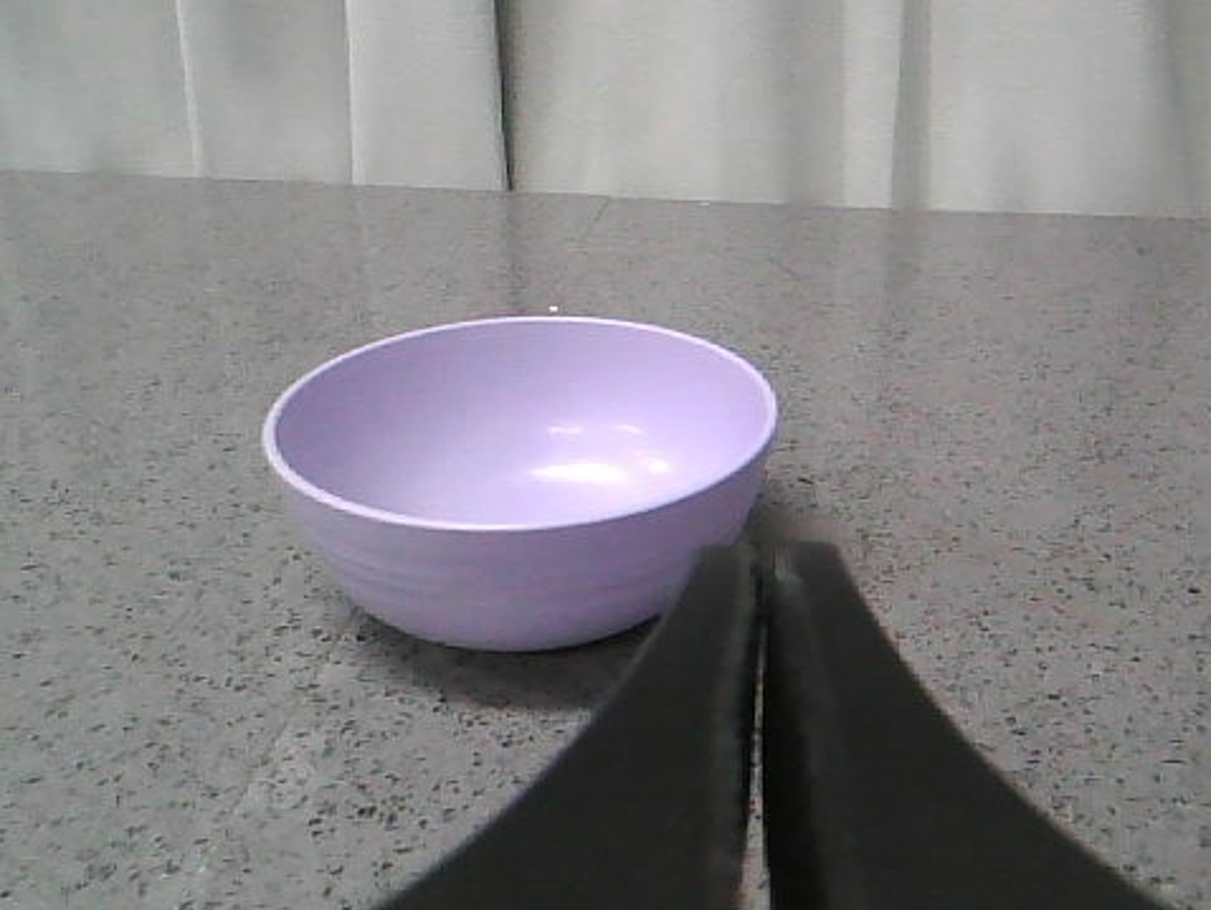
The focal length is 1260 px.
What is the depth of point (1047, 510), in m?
0.41
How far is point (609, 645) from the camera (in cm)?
33.1
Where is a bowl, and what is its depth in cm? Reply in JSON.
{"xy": [513, 482], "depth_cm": 38.0}
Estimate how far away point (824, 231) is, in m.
0.71
